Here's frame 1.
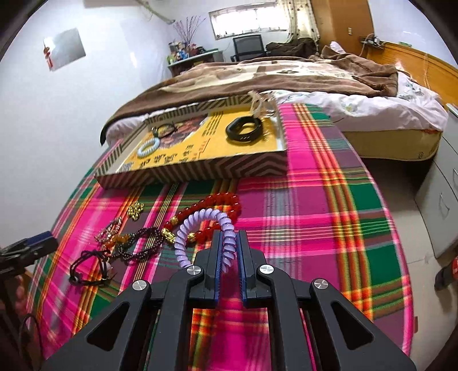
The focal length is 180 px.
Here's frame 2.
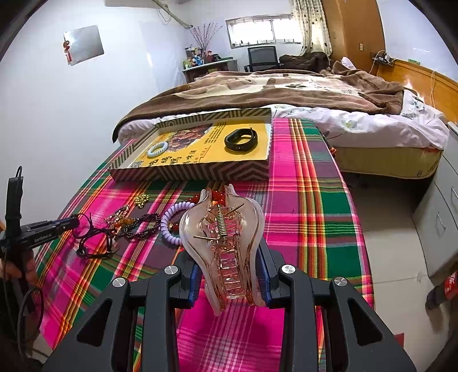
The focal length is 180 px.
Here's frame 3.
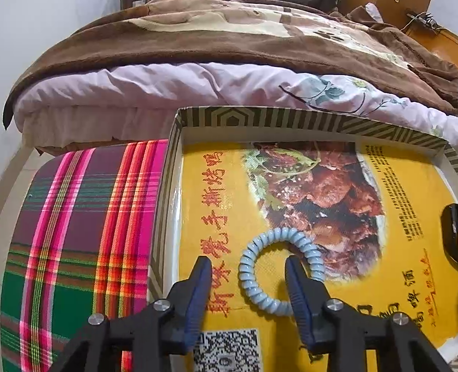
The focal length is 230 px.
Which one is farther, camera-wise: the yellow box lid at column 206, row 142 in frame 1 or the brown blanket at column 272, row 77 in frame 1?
The brown blanket
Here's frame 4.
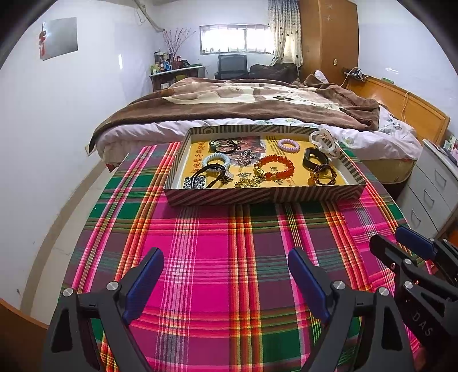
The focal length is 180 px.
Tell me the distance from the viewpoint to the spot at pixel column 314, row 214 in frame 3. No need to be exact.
Approximately 15 centimetres
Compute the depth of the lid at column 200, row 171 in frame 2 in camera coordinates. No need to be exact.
Approximately 26 centimetres
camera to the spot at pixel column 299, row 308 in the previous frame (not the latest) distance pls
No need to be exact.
Approximately 8 centimetres
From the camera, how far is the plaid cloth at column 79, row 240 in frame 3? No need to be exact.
Approximately 14 centimetres
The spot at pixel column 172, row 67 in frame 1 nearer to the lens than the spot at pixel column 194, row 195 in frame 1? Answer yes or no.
No
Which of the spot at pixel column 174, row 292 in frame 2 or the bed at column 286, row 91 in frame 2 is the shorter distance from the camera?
The spot at pixel column 174, row 292 in frame 2
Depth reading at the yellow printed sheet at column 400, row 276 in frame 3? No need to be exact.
Approximately 12 centimetres
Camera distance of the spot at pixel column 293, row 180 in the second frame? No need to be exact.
Approximately 23 centimetres
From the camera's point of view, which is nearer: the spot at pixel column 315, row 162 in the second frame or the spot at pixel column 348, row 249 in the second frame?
The spot at pixel column 348, row 249 in the second frame
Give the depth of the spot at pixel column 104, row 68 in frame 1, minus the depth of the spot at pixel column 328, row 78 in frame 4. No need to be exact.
-38 centimetres
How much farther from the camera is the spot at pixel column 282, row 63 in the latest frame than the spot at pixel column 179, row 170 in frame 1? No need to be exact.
171 centimetres
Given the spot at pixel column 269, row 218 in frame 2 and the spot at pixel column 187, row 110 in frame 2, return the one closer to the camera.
The spot at pixel column 269, row 218 in frame 2
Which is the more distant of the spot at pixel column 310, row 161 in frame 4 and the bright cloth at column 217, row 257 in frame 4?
The spot at pixel column 310, row 161 in frame 4
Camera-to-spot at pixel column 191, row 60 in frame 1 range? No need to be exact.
Approximately 207 centimetres
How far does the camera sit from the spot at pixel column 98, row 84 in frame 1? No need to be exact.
Approximately 107 centimetres
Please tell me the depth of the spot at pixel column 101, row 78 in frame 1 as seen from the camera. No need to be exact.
Approximately 109 centimetres
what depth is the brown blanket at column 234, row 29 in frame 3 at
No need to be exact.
Approximately 60 centimetres
